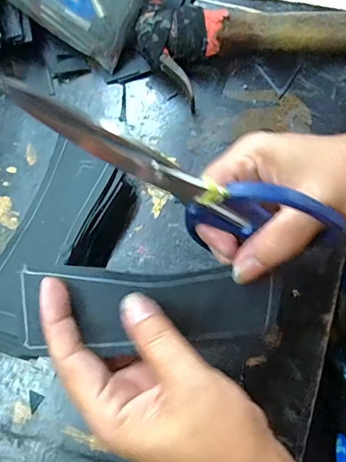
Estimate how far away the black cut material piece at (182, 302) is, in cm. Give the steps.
Endpoints: (22, 310), (276, 311)
Actual size ≈ 14.8 cm
Size in the image = √((276 − 22)² + (311 − 310)²) = 254 px
Focal length ≈ 440 px
Distance = focal length × actual size / size in the image = 440 × 14.8 / 254 = 25.6 cm
